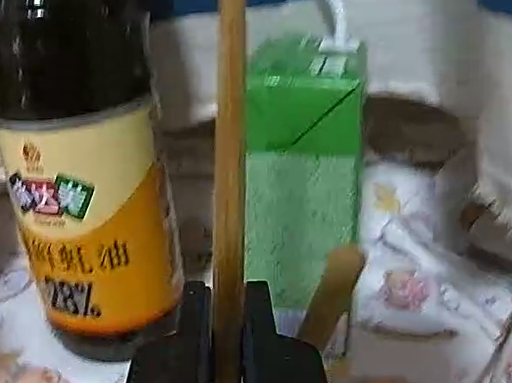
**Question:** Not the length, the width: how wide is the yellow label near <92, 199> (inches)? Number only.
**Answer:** 2.1

